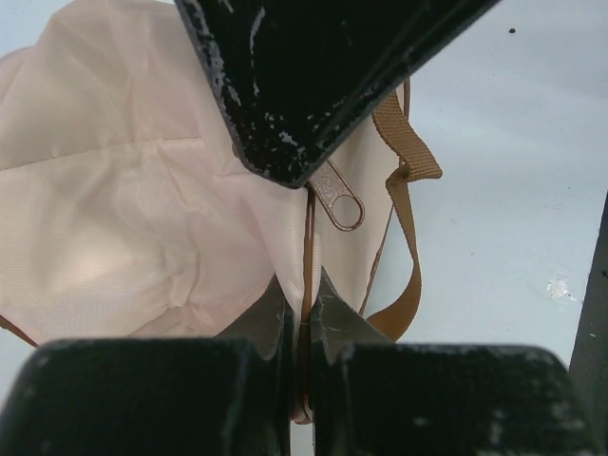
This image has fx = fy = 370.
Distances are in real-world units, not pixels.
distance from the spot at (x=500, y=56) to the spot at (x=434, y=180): 11 cm.
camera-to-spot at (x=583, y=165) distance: 24 cm.
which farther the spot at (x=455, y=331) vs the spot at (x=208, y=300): The spot at (x=455, y=331).
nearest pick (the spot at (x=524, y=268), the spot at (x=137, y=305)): The spot at (x=137, y=305).
